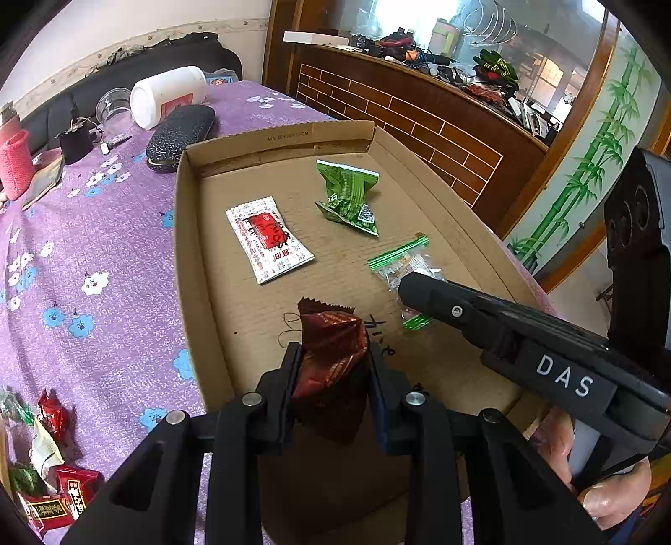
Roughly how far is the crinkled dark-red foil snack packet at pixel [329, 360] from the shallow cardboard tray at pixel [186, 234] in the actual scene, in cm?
Around 12.1 centimetres.
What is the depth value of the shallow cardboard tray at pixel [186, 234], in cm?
Looks like 14.5 centimetres.
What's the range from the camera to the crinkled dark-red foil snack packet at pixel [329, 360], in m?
Close to 0.096 metres.
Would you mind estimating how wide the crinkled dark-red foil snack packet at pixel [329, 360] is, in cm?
About 2.7 centimetres.
